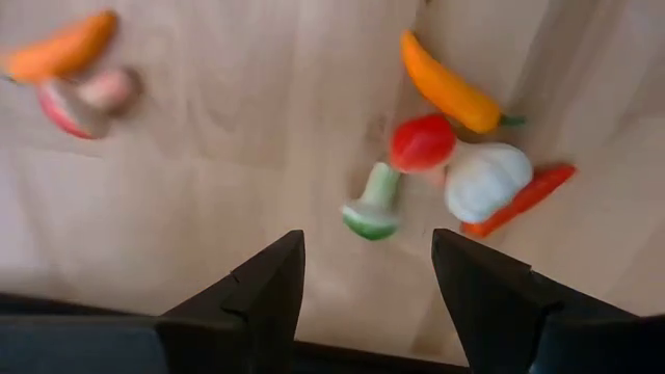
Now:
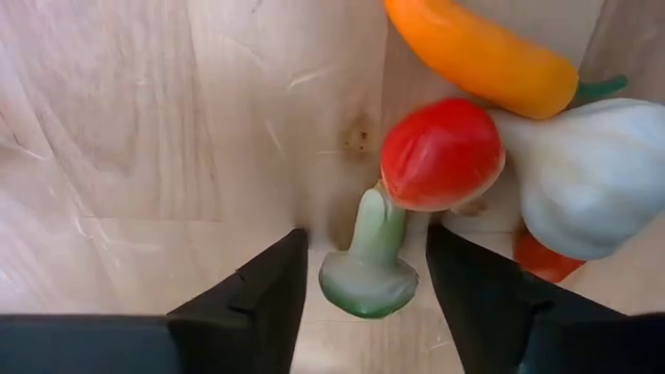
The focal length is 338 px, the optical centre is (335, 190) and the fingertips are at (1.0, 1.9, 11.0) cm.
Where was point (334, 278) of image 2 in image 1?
[350, 211]
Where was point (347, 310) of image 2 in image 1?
[357, 229]
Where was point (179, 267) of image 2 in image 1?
[246, 198]
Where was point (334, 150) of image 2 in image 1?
[362, 133]
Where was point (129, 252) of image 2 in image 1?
[216, 184]
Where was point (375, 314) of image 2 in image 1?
[373, 233]
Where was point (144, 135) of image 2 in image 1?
[248, 108]
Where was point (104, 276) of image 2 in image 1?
[193, 199]
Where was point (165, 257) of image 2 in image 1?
[241, 190]
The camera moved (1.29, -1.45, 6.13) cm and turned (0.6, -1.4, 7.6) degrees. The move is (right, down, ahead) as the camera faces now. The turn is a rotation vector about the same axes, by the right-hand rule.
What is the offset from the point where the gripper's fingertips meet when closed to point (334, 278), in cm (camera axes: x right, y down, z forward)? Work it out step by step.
Match in image 1: (350, 211)
Lens distortion: small
With the camera's turn undone = (350, 211) rotated by (-0.6, 1.4, -7.6) degrees = (361, 212)
Shift in y = 212 - 278 = -66 px
Pixels from centre = 212 - 190 = 22 px
Depth = (focal length * move down - pixels from centre * move ahead) / shift = (338 * (-1.45) - 22 * 6.13) / (-66) = (-490.1 - 134.86) / (-66) = -624.96 / (-66) = 9.5 cm
Right of the camera = (x - centre x) * depth / focal length = (334 - 335) * 9.5 / 338 = 0.0 cm
Down from the camera = (y - centre y) * depth / focal length = (278 - 190) * 9.5 / 338 = 2.5 cm
Offset = (right, down, depth) - fingertips = (0.0, 2.5, 9.5) - (1.0, 1.9, 11.0) = (-1.0, 0.6, -1.5) cm
Is that point where the fingertips would close? yes
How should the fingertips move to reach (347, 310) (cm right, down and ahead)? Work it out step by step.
Match in image 1: (357, 229)
Lens distortion: small
With the camera's turn undone = (357, 229) rotated by (-0.6, 1.4, -7.6) degrees = (371, 229)
Shift in y = 229 - 310 = -81 px
Pixels from centre = 229 - 190 = 39 px
Depth = (focal length * move down - pixels from centre * move ahead) / shift = (338 * (-1.45) - 39 * 6.13) / (-81) = (-490.1 - 239.07) / (-81) = -729.17 / (-81) = 9.0 cm
Right of the camera = (x - centre x) * depth / focal length = (347 - 335) * 9.0 / 338 = 0.3 cm
Down from the camera = (y - centre y) * depth / focal length = (310 - 190) * 9.0 / 338 = 3.2 cm
Offset = (right, down, depth) - fingertips = (0.3, 3.2, 9.0) - (1.0, 1.9, 11.0) = (-0.7, 1.3, -2.0) cm
Is that point where the fingertips would close? yes
